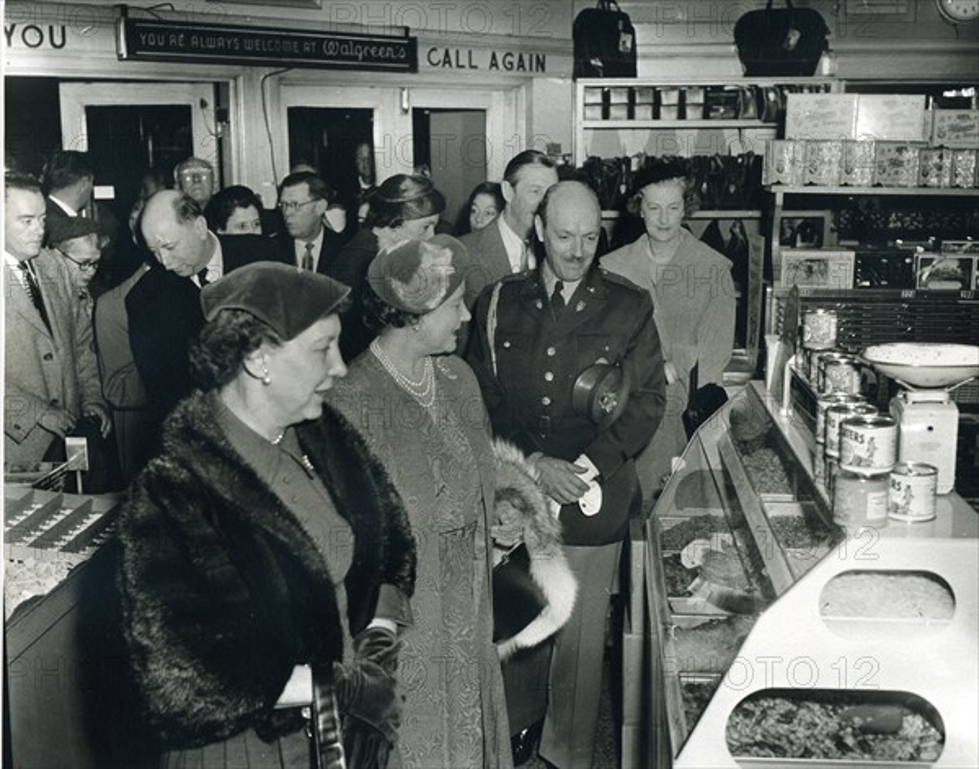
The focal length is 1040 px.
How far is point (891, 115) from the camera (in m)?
4.652
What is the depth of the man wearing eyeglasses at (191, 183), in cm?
550.8
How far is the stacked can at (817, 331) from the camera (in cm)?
254.1
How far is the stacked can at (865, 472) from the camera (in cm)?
178.0
